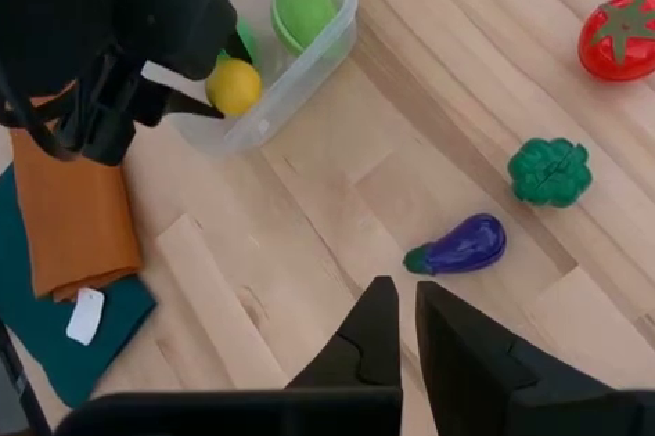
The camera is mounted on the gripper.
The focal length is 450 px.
From the camera's perspective, if the gripper moves sideways to knock the red tomato seen at [629, 33] aside, is the gripper side closest to the red tomato seen at [629, 33] its right or left?
(1) right
(2) left
Answer: 1
Turning the picture a quarter turn clockwise, is the purple eggplant then below or above the red tomato seen at [629, 33]?
(1) below
(2) above
Answer: 2
To bring the dark green broccoli within the gripper's grasp, should the gripper travel toward the camera image's right side?
(1) yes
(2) no
Answer: 1
Because of the dark green broccoli, which side of the frame is the risky lane, left or right?
(1) right
(2) left
Answer: 1
